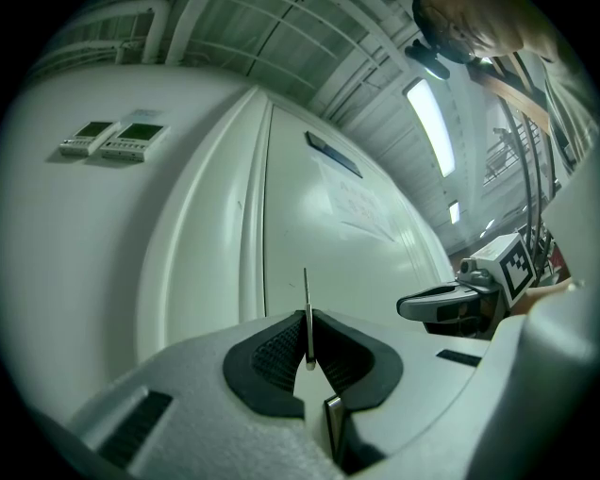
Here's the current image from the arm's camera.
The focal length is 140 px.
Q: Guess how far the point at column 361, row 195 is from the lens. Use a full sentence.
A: Looking through the camera, the point at column 361, row 195 is about 45.4cm away.
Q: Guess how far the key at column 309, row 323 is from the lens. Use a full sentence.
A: Looking through the camera, the key at column 309, row 323 is about 9.6cm away.
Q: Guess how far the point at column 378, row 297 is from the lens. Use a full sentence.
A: Looking through the camera, the point at column 378, row 297 is about 25.8cm away.
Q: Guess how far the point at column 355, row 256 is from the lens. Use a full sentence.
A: Looking through the camera, the point at column 355, row 256 is about 27.3cm away.
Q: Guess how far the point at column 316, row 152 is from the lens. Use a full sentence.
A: Looking through the camera, the point at column 316, row 152 is about 42.2cm away.
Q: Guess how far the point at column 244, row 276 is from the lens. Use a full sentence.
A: Looking through the camera, the point at column 244, row 276 is about 14.1cm away.
